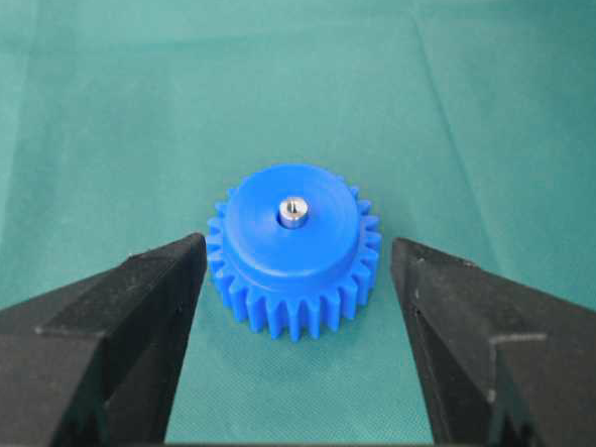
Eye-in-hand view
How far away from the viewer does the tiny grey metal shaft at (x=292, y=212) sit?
~281 millimetres
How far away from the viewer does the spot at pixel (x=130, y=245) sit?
~329 millimetres
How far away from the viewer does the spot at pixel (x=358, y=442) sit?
~275 millimetres
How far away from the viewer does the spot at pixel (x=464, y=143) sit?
~360 millimetres
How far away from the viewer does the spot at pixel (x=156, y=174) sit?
~353 millimetres
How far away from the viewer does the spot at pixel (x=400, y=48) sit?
~401 millimetres
